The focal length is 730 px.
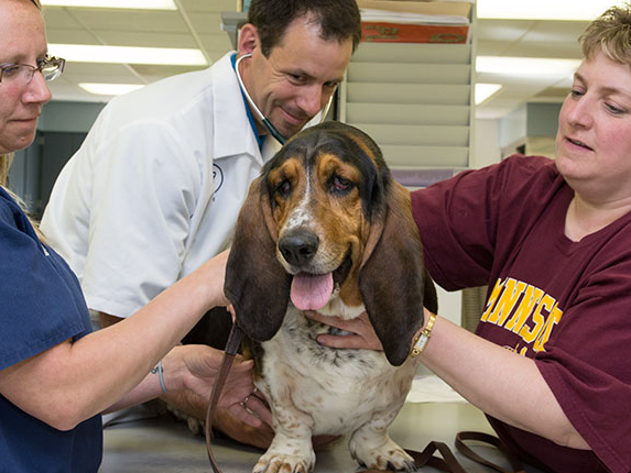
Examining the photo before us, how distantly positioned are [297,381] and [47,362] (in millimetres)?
590

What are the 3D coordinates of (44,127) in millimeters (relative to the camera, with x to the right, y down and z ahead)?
(-5878, -2378, 15585)

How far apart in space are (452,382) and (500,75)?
10.8 metres

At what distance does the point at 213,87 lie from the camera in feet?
7.92

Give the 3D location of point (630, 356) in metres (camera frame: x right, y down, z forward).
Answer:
(0.62, 0.24, 1.46)

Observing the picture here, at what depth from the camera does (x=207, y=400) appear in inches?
73.0

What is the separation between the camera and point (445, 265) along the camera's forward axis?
2138 millimetres

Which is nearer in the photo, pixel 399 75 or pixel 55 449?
pixel 55 449

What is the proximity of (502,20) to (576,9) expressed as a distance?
0.86 m

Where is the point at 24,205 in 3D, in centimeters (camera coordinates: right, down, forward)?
(-65, -7, 160)

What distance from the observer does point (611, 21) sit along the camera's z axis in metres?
1.74

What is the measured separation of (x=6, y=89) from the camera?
1412 millimetres

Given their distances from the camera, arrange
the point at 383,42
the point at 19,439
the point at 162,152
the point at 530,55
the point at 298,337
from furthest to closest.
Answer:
the point at 530,55 → the point at 383,42 → the point at 162,152 → the point at 298,337 → the point at 19,439

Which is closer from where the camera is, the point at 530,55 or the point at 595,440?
the point at 595,440

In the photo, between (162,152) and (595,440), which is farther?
(162,152)

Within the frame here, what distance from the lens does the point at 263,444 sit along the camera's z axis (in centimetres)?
185

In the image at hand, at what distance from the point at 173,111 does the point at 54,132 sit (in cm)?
1433

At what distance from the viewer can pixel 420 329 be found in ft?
4.87

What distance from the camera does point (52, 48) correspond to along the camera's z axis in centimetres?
1021

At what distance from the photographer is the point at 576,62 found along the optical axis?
10.5 m

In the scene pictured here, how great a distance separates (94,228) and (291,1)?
95 cm

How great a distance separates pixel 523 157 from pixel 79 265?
144 cm

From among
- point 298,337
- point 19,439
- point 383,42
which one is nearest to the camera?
point 19,439
